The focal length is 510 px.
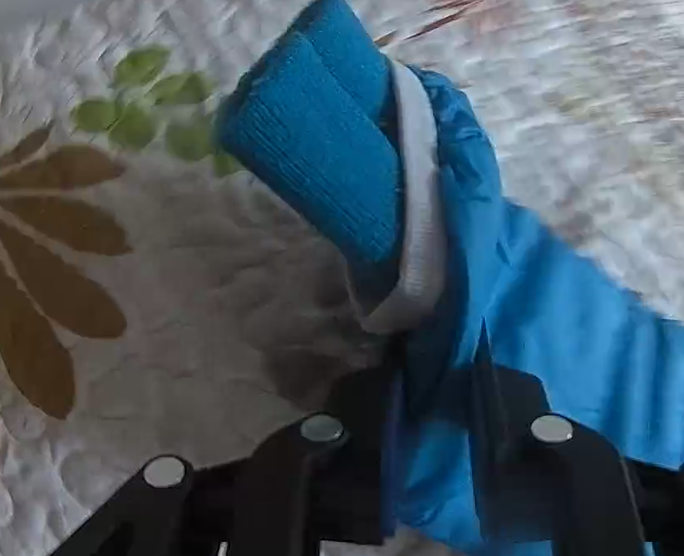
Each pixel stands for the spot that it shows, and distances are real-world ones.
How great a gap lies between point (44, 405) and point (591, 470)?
180mm

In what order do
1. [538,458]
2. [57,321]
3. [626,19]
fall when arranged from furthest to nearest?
[626,19], [57,321], [538,458]

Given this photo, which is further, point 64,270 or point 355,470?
point 64,270

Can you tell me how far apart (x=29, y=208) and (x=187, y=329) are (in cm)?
8.7

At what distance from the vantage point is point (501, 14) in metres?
0.30

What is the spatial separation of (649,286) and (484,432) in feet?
0.72

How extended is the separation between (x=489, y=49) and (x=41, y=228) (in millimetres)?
265

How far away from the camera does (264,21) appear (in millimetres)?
247

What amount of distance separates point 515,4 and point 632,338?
245 mm

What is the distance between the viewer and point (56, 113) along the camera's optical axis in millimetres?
202

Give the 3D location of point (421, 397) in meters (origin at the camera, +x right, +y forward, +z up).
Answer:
(0.016, 0.107, -0.026)

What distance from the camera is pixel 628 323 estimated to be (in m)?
0.21

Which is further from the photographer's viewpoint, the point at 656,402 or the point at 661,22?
the point at 661,22

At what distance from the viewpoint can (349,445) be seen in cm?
8.0

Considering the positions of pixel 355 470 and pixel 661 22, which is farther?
pixel 661 22

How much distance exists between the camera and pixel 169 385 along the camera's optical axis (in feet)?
0.59

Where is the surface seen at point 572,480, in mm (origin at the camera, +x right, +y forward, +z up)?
(32, 64, -30)

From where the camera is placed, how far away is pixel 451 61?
10.58 inches

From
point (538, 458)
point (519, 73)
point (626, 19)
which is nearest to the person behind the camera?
point (538, 458)

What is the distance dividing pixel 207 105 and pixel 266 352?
0.12 metres

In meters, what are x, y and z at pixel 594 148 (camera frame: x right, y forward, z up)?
(0.151, 0.273, 0.077)

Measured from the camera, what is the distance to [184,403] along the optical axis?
18.0cm

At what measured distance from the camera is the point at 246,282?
19.9 cm
